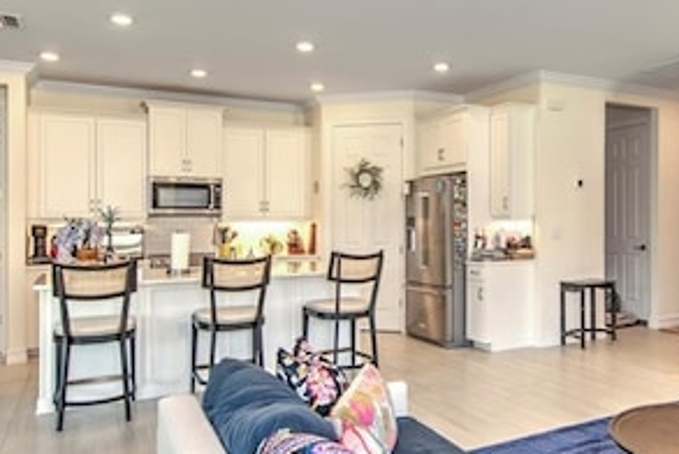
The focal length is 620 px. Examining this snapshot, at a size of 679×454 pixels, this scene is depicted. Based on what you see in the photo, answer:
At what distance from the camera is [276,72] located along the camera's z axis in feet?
21.1

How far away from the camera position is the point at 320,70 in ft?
20.6

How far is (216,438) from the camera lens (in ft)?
6.36

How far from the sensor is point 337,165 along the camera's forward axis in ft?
24.5

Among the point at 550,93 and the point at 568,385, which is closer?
the point at 568,385

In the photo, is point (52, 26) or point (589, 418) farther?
point (52, 26)

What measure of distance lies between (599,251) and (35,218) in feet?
19.2

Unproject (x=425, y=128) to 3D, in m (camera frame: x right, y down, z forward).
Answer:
(1.02, -1.11, 6.97)

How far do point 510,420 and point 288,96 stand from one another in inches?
195

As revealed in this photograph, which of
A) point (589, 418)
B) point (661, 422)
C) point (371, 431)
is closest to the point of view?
point (371, 431)

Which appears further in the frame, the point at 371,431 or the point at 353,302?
the point at 353,302

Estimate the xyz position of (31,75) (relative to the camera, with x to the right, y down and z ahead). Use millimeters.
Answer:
(-2900, -1480, 6750)

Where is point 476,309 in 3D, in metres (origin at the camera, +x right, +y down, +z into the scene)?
(1.43, 0.84, 6.20)

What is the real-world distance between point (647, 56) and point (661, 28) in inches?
34.1

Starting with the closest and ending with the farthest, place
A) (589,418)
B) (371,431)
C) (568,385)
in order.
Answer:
(371,431)
(589,418)
(568,385)

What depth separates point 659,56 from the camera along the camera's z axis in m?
5.24

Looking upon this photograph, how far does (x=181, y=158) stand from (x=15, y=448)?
3.85 metres

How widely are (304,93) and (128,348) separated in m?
3.81

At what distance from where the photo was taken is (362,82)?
22.2ft

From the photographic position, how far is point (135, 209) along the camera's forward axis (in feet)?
23.6

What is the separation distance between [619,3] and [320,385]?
3.38m

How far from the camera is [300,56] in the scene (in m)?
5.77

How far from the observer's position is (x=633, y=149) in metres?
7.29
